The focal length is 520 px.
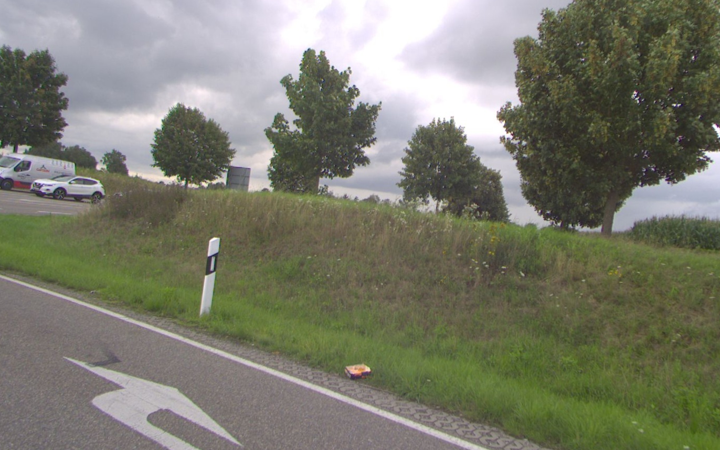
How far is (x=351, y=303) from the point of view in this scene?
334 inches

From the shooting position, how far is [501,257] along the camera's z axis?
27.3 ft

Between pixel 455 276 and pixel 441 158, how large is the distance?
33582mm

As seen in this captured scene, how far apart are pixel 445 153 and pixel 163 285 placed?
33592 millimetres

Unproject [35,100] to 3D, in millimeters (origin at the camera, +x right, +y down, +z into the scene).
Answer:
(-27021, -10015, 45162)

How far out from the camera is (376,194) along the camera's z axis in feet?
36.5

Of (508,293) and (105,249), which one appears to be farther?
(105,249)

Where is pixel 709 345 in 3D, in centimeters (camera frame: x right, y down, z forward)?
(410, 136, 582)

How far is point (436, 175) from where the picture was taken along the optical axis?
40.8m

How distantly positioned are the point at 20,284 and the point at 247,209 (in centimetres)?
536

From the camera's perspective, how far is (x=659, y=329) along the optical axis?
20.4ft

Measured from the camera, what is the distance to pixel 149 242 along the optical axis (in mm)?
12450

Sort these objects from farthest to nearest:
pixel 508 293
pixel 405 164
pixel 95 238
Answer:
pixel 405 164, pixel 95 238, pixel 508 293

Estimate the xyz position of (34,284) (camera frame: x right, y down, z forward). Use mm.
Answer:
(-4797, 851, 8007)

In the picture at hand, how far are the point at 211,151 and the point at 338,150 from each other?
45.5 metres

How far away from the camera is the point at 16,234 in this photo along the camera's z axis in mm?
13956

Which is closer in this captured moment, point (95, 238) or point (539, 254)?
point (539, 254)

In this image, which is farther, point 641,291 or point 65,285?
point 65,285

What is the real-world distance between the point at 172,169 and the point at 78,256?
5166 cm

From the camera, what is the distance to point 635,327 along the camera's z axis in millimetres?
6411

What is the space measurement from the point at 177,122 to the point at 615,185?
54320mm

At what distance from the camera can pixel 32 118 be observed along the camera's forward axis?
149 feet

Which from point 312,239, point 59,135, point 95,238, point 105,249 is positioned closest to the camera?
point 312,239
